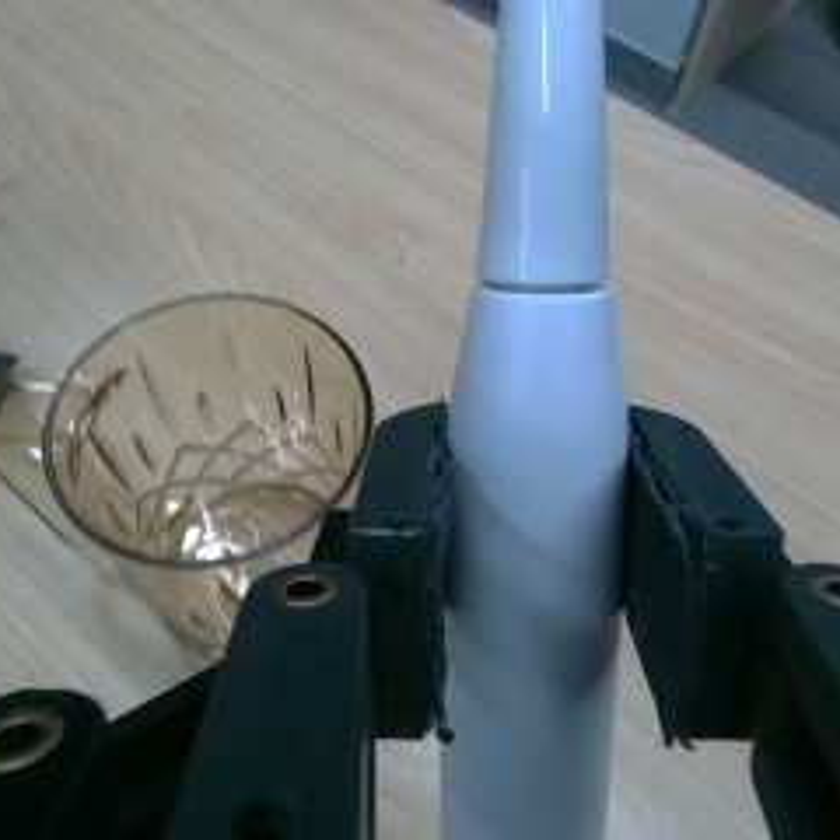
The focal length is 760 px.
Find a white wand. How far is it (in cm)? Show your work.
Location: (533, 383)
Edges: (449, 418), (624, 422)
Size in pixels = sqrt((624 - 449)^2 + (422 - 418)^2) = 175 px
True size: about 2.1 cm
Distance from the camera = focal length * true size / size in pixels = 760 * 2.1 / 175 = 9.1 cm
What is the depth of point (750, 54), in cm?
152.5
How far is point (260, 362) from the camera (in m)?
0.221
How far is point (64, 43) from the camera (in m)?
0.419
